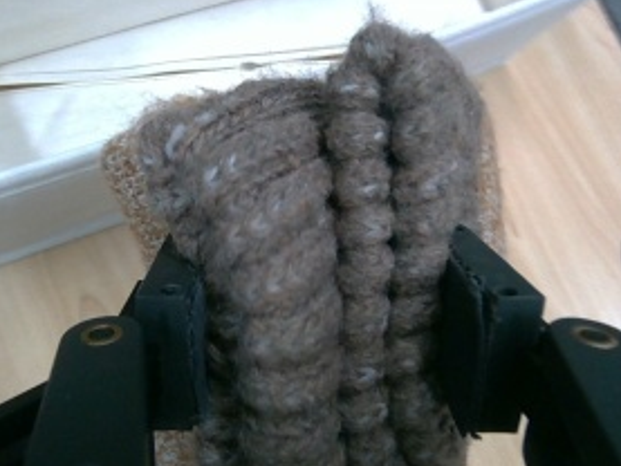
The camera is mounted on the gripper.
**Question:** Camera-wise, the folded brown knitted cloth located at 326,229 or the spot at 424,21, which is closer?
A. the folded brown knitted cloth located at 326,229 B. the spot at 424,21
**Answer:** A

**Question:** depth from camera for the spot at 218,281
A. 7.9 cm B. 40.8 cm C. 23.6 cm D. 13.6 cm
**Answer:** A

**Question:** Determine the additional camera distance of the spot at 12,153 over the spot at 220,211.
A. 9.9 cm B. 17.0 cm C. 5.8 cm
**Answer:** B

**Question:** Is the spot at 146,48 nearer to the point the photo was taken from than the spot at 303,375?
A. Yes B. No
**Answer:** B

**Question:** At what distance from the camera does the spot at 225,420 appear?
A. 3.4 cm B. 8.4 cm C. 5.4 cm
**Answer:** B

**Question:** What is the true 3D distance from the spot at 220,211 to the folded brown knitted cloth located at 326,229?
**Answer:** 1.8 cm

